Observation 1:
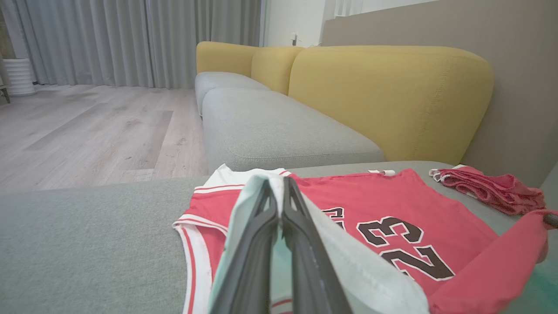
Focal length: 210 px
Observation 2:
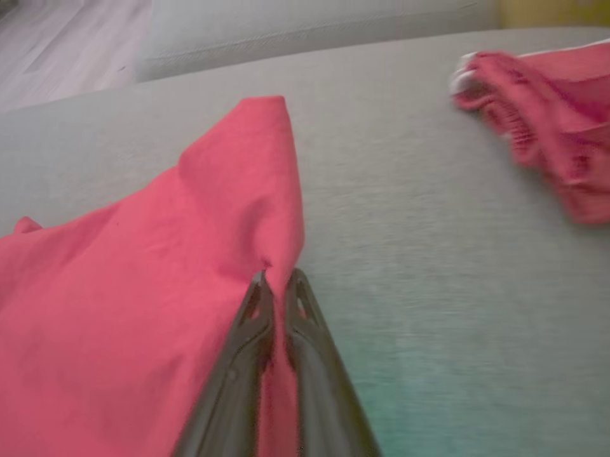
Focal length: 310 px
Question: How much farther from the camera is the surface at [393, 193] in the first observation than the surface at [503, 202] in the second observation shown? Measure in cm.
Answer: 17.4 cm.

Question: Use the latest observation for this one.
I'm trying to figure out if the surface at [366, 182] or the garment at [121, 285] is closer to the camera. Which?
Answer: The garment at [121, 285].

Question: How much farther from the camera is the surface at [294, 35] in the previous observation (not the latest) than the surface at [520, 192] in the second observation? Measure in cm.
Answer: 192.9 cm.

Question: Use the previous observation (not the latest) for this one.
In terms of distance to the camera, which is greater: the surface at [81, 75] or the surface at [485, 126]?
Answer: The surface at [81, 75].

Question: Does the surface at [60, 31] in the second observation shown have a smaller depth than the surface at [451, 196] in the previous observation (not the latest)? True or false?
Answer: False.

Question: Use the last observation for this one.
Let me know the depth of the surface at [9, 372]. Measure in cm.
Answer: 13.1 cm.

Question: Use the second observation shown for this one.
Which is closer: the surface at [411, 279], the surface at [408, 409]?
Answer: The surface at [408, 409].

